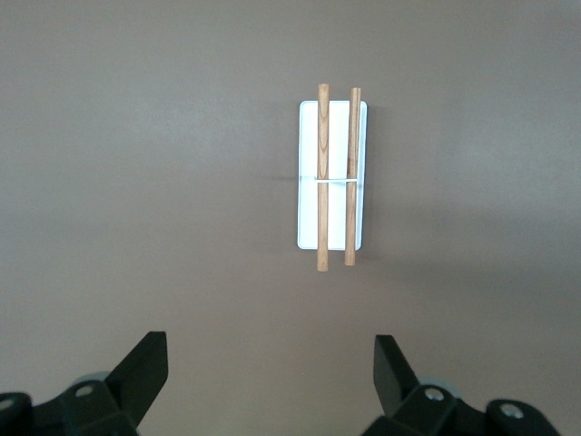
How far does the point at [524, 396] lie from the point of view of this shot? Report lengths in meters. About 0.605 meters
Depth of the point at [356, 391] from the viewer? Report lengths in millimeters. About 628 millimeters
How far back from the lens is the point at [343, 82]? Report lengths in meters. About 0.554 meters
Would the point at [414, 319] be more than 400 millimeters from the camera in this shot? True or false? True
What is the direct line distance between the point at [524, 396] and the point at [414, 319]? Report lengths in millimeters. About 236 millimeters
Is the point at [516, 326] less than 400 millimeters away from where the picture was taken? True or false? False
